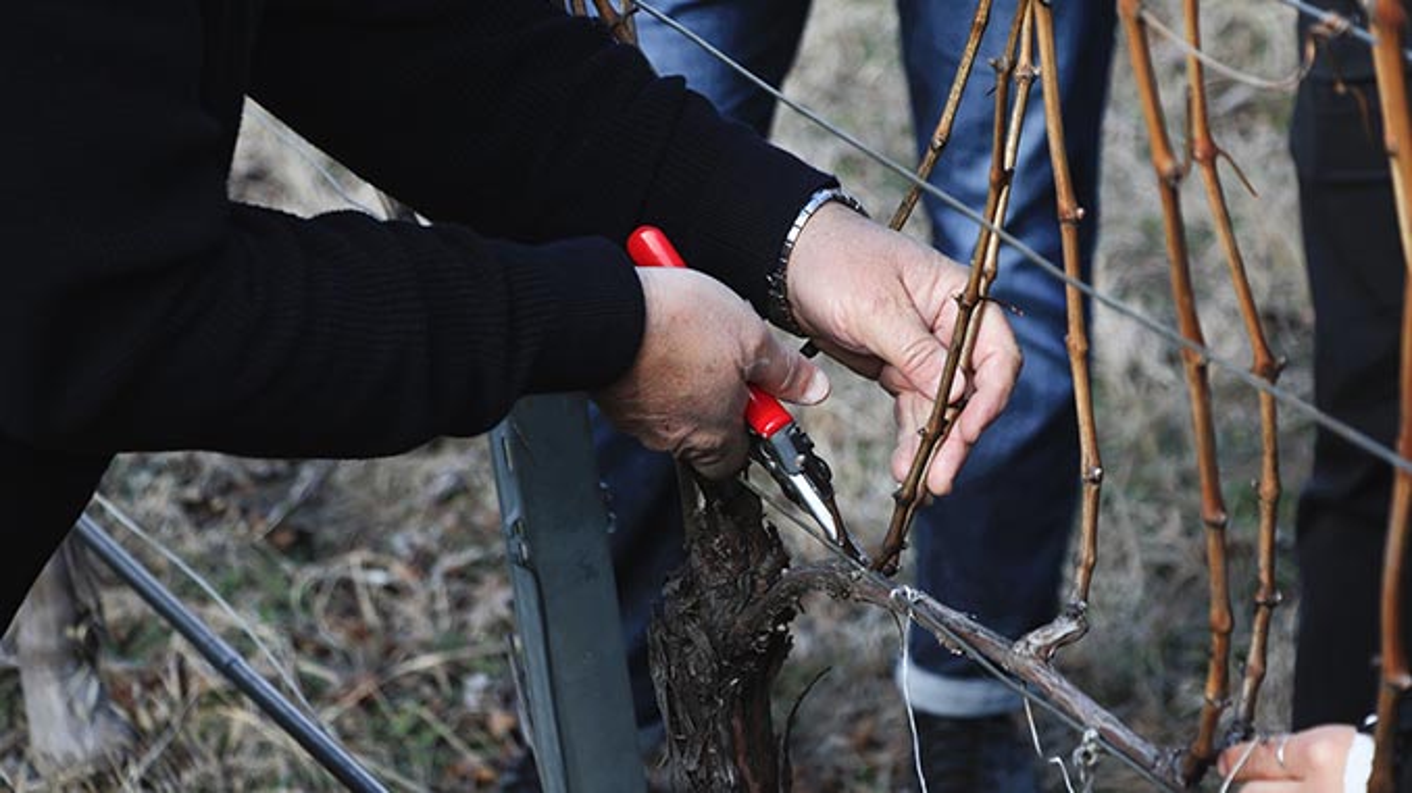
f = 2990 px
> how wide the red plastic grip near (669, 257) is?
0.02 m
